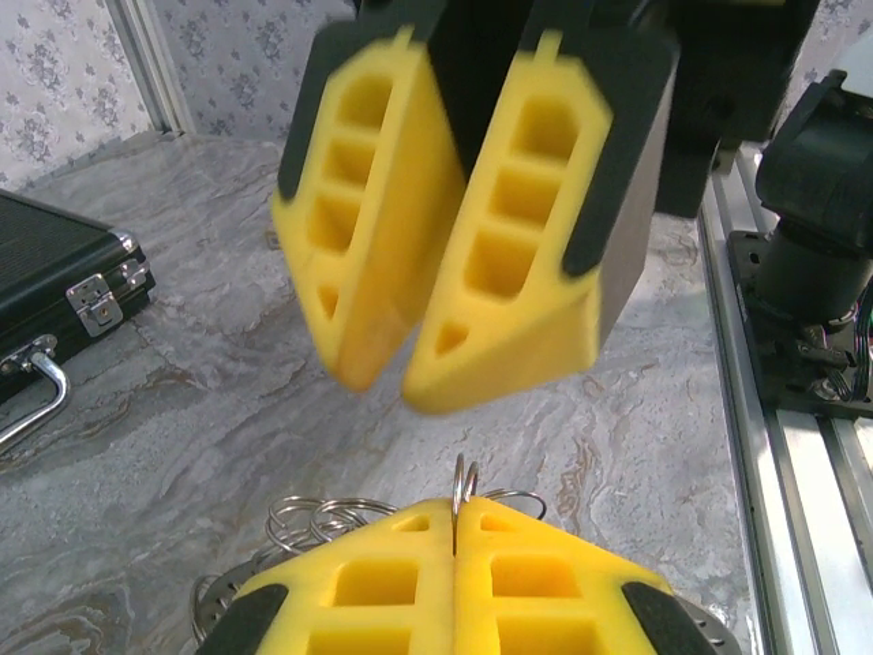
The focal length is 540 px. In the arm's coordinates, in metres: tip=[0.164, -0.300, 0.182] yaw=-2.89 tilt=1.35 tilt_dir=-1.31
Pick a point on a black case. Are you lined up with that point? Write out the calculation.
Black case: pixel (77, 279)
Going straight down, the gripper lands: below the picture
Offset right in the picture ≈ -0.256 m
Offset up in the picture ≈ 0.245 m
Picture right, in the arm's axes = (cos(yaw), sin(yaw)) = (cos(-2.89), sin(-2.89)) = (-0.969, -0.249)
Picture up, in the arm's axes = (-sin(yaw), cos(yaw)) = (0.249, -0.969)
Move = offset right × picture right + offset up × picture up = -0.256 × (-0.969, -0.249) + 0.245 × (0.249, -0.969) = (0.309, -0.174) m
New position = tip + move = (0.164, -0.300) + (0.309, -0.174) = (0.473, -0.474) m
Distance to move = √(0.309² + (-0.174)²) = 0.355 m
Lined up (within 0.02 m)? 0.355 ≥ 0.02, so no
